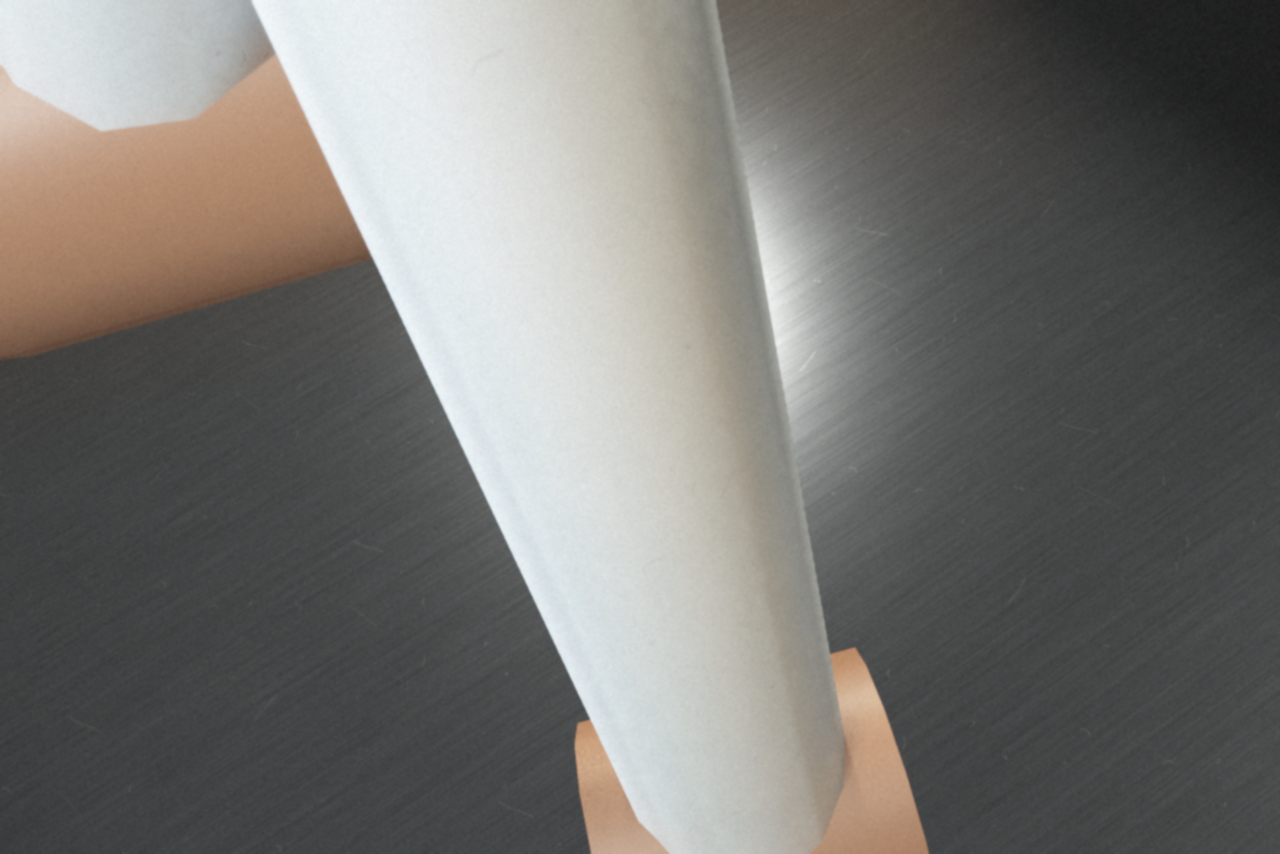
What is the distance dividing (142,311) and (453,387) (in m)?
0.082

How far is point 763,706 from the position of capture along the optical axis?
33.2 cm

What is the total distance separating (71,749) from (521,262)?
0.643m

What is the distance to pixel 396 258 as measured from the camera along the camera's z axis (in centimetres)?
22.4

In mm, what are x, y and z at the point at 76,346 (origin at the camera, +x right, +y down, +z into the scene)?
(-413, -59, 893)

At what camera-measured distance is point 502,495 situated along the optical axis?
274 millimetres

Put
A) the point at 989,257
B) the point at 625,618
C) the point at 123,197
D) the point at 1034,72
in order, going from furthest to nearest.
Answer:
the point at 1034,72 > the point at 989,257 > the point at 625,618 > the point at 123,197

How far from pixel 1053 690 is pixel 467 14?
566 millimetres

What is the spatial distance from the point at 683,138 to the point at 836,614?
51.4 cm

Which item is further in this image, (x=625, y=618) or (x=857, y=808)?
(x=857, y=808)

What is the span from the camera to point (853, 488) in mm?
728

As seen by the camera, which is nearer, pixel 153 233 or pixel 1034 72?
pixel 153 233

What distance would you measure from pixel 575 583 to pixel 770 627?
0.056 metres

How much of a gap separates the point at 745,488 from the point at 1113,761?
0.442m

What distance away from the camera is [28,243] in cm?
25.0

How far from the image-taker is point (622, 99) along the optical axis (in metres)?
0.197

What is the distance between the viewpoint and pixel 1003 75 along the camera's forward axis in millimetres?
879

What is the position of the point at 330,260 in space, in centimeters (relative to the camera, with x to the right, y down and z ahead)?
(-7.0, -3.8, 27.6)

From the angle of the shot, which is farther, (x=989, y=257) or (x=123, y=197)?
(x=989, y=257)

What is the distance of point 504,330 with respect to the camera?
0.735 ft

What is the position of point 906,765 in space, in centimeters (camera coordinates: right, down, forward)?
(14.0, 17.8, 64.0)

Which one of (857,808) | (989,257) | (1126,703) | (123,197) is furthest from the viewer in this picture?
(989,257)

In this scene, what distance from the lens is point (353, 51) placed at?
186 millimetres
